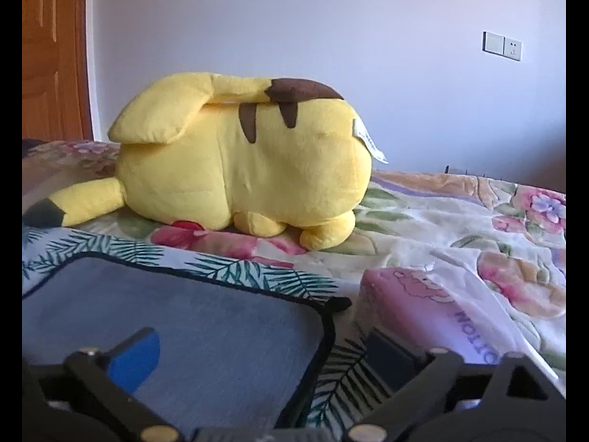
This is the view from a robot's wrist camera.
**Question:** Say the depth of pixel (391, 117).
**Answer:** 52.2 in

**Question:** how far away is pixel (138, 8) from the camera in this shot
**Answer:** 52.0 in

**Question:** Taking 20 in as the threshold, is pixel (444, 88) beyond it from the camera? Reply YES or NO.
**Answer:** YES

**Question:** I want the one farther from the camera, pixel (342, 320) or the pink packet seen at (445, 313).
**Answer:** pixel (342, 320)

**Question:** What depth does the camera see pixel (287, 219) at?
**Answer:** 18.3 in

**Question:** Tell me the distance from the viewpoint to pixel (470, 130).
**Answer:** 49.5 in

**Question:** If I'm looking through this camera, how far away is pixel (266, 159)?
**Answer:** 17.4 in

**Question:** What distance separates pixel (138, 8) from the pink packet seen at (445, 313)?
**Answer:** 68.5 in

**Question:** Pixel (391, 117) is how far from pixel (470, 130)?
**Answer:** 13.2 in

